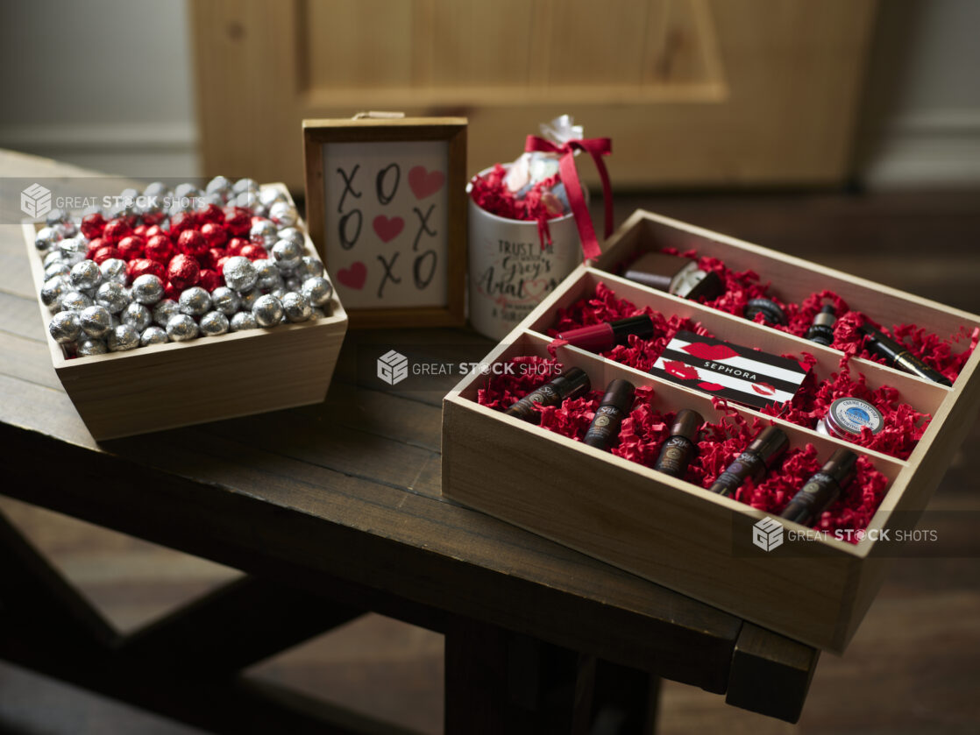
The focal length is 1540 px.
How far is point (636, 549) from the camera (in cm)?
85.1
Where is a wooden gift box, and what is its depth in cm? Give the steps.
Location: (197, 369)
Edges: (61, 380), (335, 360)
Apparent size = √((335 − 61)² + (380 − 360)²) = 275 px
Actual size ≈ 16.4 cm
Distance = focal length × actual size / apparent size = 1540 × 16.4 / 275 = 91.8 cm
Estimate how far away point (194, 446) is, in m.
0.932
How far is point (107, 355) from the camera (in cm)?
88.2
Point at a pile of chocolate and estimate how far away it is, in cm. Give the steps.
Location: (179, 267)
Edges: (43, 286), (314, 253)
Apparent size = √((314 − 43)² + (286 − 253)²) = 273 px
Actual size ≈ 16.4 cm
Distance = focal length × actual size / apparent size = 1540 × 16.4 / 273 = 92.5 cm
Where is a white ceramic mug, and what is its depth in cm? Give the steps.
Location: (514, 266)
Edges: (476, 329), (568, 214)
Apparent size = √((568 − 476)² + (329 − 214)²) = 147 px
Actual size ≈ 9.6 cm
Distance = focal length × actual size / apparent size = 1540 × 9.6 / 147 = 100.6 cm
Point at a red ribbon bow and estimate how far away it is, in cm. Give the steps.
Location: (576, 184)
Edges: (566, 142), (600, 253)
Apparent size = √((600 − 566)² + (253 − 142)²) = 116 px
Actual size ≈ 7.4 cm
Distance = focal length × actual size / apparent size = 1540 × 7.4 / 116 = 98.2 cm
